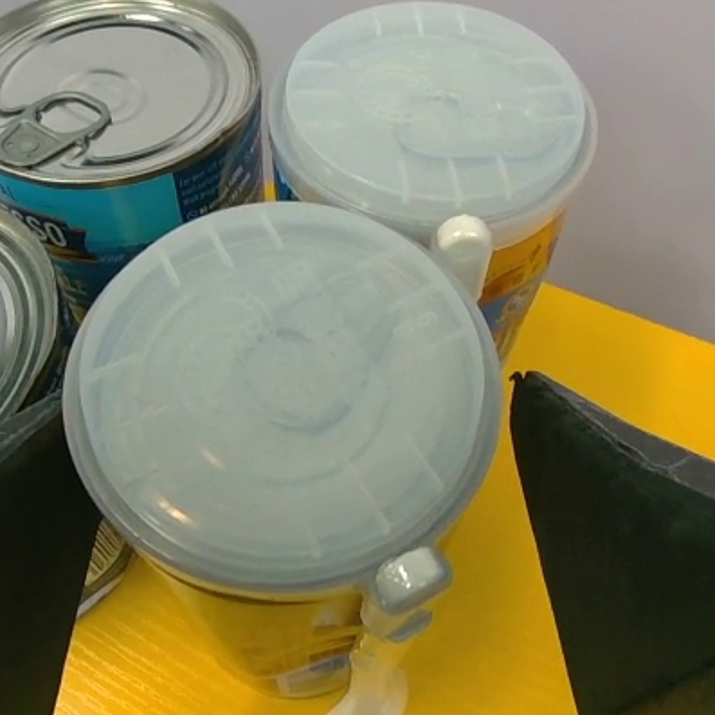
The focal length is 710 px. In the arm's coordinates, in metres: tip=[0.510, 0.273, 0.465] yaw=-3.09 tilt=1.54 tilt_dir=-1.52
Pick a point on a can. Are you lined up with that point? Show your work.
Can: pixel (422, 112)
Going straight down, the gripper lands at: (311, 391)
Gap right in the image ≈ 0.020 m
Gap up in the image ≈ 0.035 m
Image right, in the arm's axes = (cos(yaw), sin(yaw)) = (cos(-3.09), sin(-3.09)) = (-0.999, -0.052)
Image up, in the arm's axes = (-sin(yaw), cos(yaw)) = (0.052, -0.999)
Move = gap right × image right + gap up × image up = 0.020 × (-0.999, -0.052) + 0.035 × (0.052, -0.999) = (-0.018, -0.036) m
Target = tip + move = (0.510, 0.273) + (-0.018, -0.036) = (0.492, 0.237) m
Length of the move = √((-0.018)² + (-0.036)²) = 0.040 m
Lined up (within 0.02 m)? 0.040 ≥ 0.02, so no
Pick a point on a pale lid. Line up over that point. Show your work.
Pale lid: pixel (281, 380)
Going straight down, the gripper lands at: (311, 391)
Gap right in the image ≈ -0.005 m
Gap up in the image ≈ -0.024 m
Image right, in the arm's axes = (cos(yaw), sin(yaw)) = (cos(-3.09), sin(-3.09)) = (-0.999, -0.052)
Image up, in the arm's axes = (-sin(yaw), cos(yaw)) = (0.052, -0.999)
Move = gap right × image right + gap up × image up = -0.005 × (-0.999, -0.052) + (-0.024) × (0.052, -0.999) = (0.004, 0.024) m
Target = tip + move = (0.510, 0.273) + (0.004, 0.024) = (0.514, 0.297) m
Length of the move = √(0.004² + 0.024²) = 0.024 m
Lined up to begin with (within 0.02 m)? 0.024 ≥ 0.02, so no
